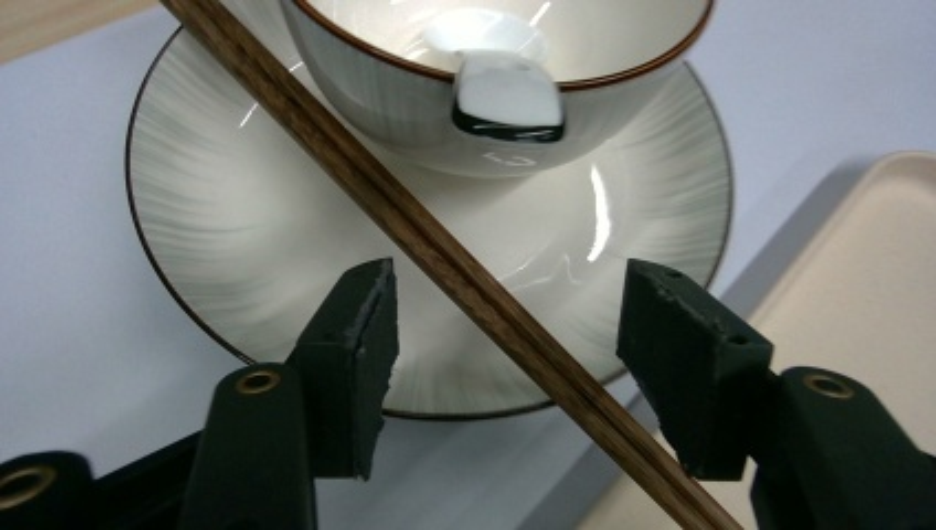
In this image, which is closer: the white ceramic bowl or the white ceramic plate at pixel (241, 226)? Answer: The white ceramic bowl
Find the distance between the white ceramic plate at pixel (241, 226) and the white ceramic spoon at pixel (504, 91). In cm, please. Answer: 10.7 cm
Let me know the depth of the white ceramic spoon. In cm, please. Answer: 7.4 cm
